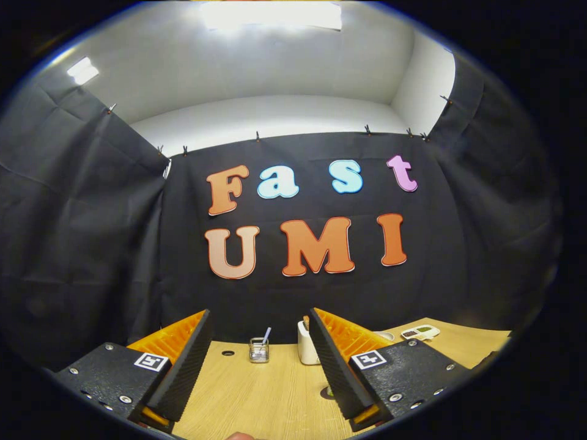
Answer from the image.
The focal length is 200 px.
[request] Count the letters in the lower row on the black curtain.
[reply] Three
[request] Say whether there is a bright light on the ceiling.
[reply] Yes, there is a bright light on the ceiling.
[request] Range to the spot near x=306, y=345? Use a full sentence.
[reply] The distance between the camera and the spot near x=306, y=345 comes out to 48.7 centimetres.
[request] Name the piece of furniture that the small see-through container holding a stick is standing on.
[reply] A wooden table
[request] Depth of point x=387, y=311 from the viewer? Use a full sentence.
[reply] Point x=387, y=311 is at a depth of 80.0 centimetres.
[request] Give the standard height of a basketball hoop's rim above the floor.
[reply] 10 feet (about 3.05 m)
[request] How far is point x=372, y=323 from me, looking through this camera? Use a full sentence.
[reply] The estimated depth of point x=372, y=323 from the camera is 78.0 centimetres.
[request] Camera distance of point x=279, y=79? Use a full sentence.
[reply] The distance from the camera to point x=279, y=79 is 180.8 centimetres.
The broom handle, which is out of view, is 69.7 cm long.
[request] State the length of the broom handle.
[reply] 69.7 cm
